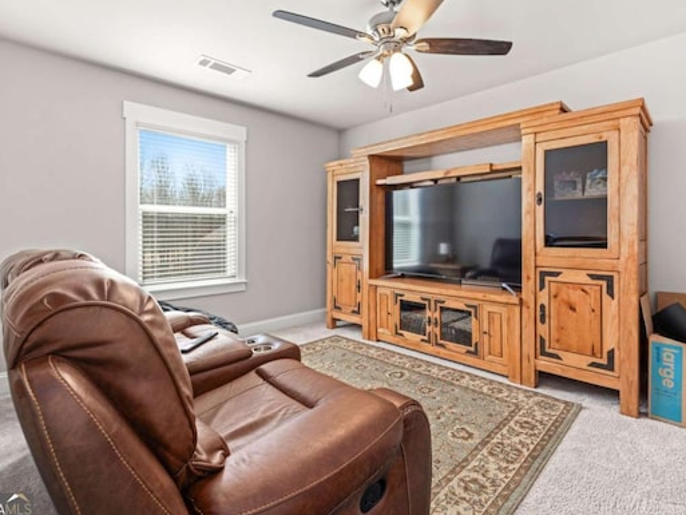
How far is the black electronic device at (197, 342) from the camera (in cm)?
179.2
